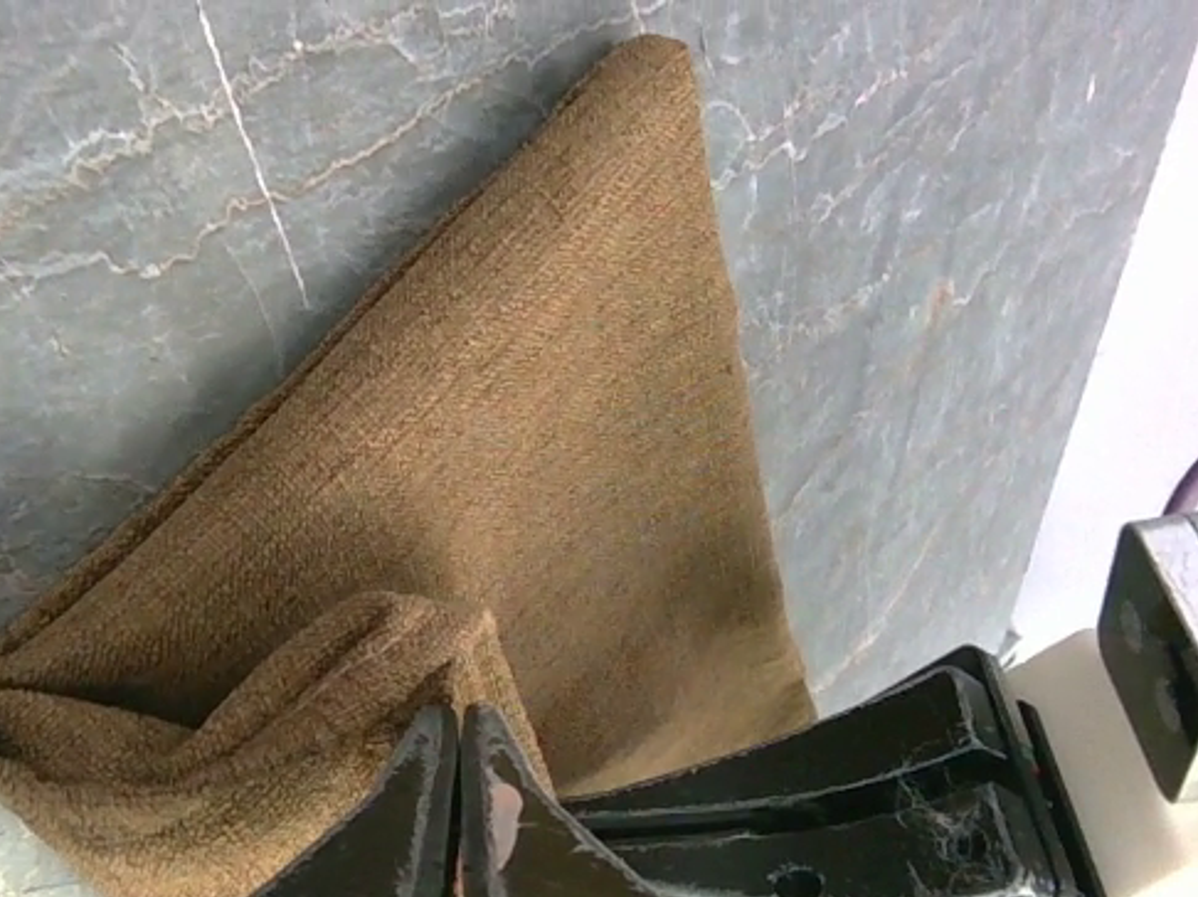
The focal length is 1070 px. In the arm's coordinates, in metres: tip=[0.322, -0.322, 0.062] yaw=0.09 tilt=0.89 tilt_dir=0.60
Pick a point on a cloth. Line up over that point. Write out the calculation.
Cloth: pixel (464, 531)
Where the gripper would land: (268, 626)
Gap right in the image ≈ 0.045 m
Gap up in the image ≈ 0.002 m
Image right, in the arm's axes = (cos(yaw), sin(yaw)) = (cos(0.09), sin(0.09)) = (0.996, 0.090)
Image up, in the arm's axes = (-sin(yaw), cos(yaw)) = (-0.090, 0.996)
Move = gap right × image right + gap up × image up = 0.045 × (0.996, 0.090) + 0.002 × (-0.090, 0.996) = (0.045, 0.006) m
Goal = tip + move = (0.322, -0.322) + (0.045, 0.006) = (0.367, -0.316) m
Length of the move = √(0.045² + 0.006²) = 0.045 m
Already lined up (within 0.02 m)? 0.045 ≥ 0.02, so no
